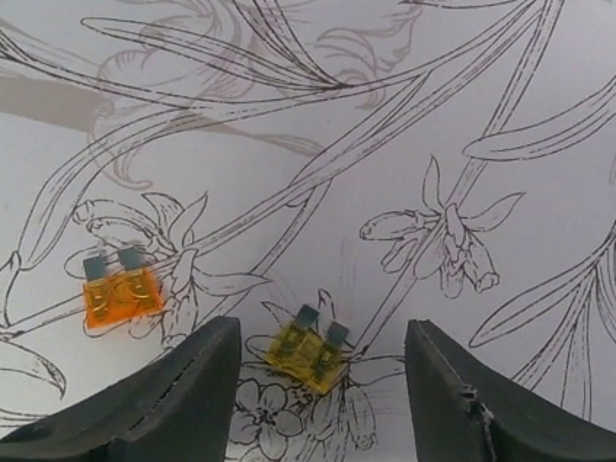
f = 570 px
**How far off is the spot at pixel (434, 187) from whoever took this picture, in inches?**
The spot at pixel (434, 187) sits about 6.2 inches away.

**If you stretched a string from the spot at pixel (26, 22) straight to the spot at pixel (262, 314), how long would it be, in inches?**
roughly 3.9 inches

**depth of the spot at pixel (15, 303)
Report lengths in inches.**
Estimated at 5.9 inches.

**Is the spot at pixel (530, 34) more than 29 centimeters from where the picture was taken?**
No.

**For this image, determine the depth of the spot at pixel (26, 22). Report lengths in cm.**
It's 15.6 centimeters away.

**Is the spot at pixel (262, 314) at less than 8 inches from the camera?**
Yes.

